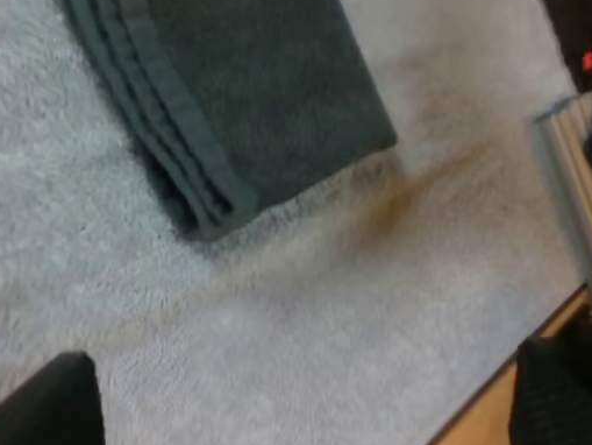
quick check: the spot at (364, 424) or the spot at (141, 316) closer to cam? Measured from the camera, the closer of the spot at (364, 424) and the spot at (141, 316) is the spot at (141, 316).
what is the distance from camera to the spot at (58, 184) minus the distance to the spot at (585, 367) Taking the spot at (585, 367) as the reference, the spot at (58, 184) is farther away by 0.187m.
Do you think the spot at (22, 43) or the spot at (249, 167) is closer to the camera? Between the spot at (249, 167) and the spot at (22, 43), the nearer to the camera turns out to be the spot at (22, 43).
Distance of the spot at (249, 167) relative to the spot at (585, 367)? The estimated distance from the spot at (249, 167) to the spot at (585, 367) is 0.255m.
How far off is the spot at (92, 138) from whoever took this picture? The spot at (92, 138) lies at roughly 0.287m from the camera.
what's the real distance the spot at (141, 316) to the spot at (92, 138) distance from the spot at (141, 316) to the spot at (92, 138) is roughly 0.075m
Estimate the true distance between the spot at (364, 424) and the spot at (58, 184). A string stretched from the spot at (364, 424) to the spot at (58, 184) would measure 0.189m.
